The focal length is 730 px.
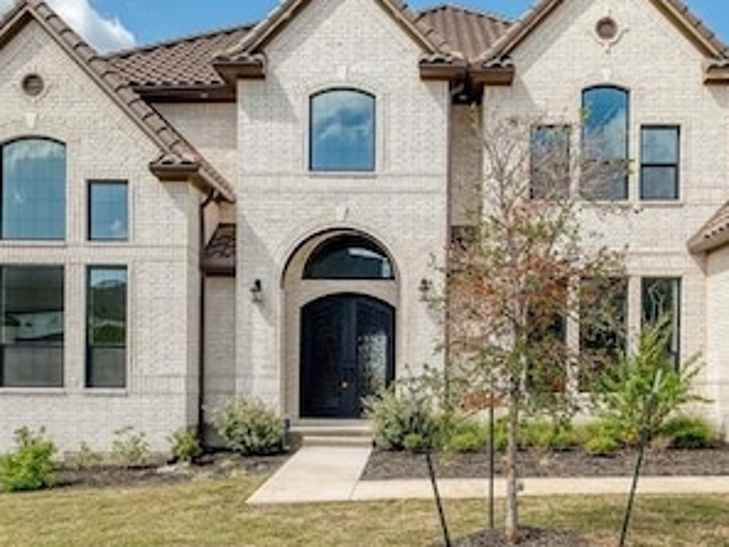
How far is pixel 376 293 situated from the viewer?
15128mm

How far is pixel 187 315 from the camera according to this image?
573 inches

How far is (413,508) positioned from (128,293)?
8068 mm

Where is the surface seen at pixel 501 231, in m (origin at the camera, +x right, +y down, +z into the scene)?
(1.26, -0.38, 6.49)

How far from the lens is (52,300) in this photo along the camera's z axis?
595 inches

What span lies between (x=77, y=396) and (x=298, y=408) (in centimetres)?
392

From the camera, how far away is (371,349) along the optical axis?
15.3 m

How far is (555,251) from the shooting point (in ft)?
21.7

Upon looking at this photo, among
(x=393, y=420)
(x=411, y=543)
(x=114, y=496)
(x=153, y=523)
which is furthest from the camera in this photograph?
(x=393, y=420)

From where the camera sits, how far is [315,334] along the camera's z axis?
15490mm

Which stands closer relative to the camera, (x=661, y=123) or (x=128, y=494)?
(x=128, y=494)

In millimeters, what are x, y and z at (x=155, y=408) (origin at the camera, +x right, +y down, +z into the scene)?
(-3686, 2523, 14442)

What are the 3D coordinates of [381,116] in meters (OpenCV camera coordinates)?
(0.44, -3.09, 14.78)

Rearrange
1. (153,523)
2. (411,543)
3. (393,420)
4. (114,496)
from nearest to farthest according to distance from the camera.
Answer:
(411,543) → (153,523) → (114,496) → (393,420)

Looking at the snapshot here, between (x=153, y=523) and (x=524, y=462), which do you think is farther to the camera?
(x=524, y=462)

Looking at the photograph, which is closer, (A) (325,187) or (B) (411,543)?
(B) (411,543)

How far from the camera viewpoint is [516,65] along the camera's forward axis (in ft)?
47.7

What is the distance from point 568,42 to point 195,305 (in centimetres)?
897

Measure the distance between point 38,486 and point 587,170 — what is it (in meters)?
10.3

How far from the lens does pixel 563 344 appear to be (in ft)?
21.4

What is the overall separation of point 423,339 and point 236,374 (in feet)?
12.0

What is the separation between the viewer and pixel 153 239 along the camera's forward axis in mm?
14707

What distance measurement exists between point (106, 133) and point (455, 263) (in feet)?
33.2
